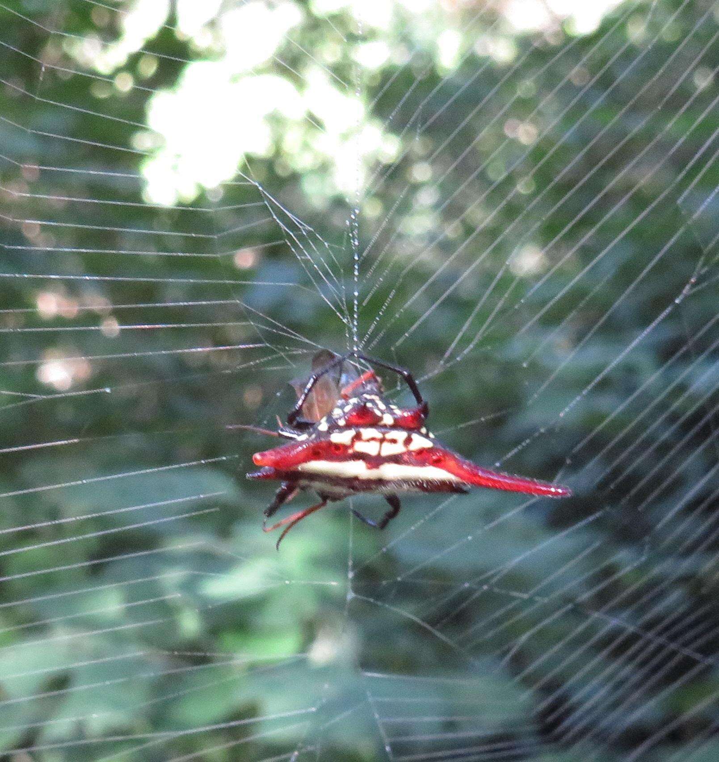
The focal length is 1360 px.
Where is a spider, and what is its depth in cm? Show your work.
Location: (365, 446)
Edges: (260, 430), (569, 489)
Size in the image = sqrt((569 - 260)^2 + (489 - 430)^2) = 315 px
Real size: about 1.9 cm
Depth = focal length * real size / size in the image = 1360 * 1.9 / 315 = 8.2 cm
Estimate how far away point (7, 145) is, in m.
0.108
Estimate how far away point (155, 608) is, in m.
0.104
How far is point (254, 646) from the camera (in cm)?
10.6
